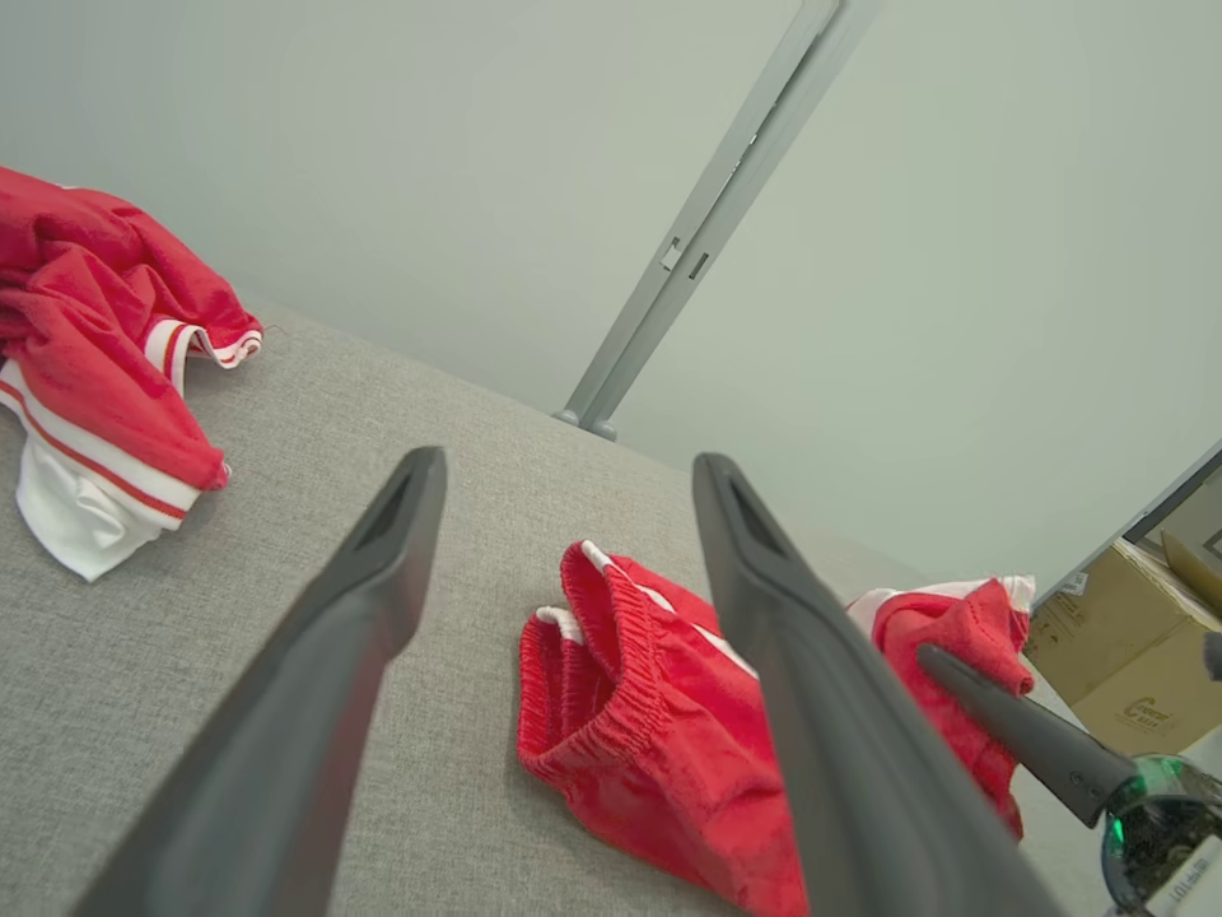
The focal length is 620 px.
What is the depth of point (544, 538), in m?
0.338
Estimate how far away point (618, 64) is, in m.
0.561
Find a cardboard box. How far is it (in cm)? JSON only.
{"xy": [1118, 634], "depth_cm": 100.1}
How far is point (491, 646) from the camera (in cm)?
26.2
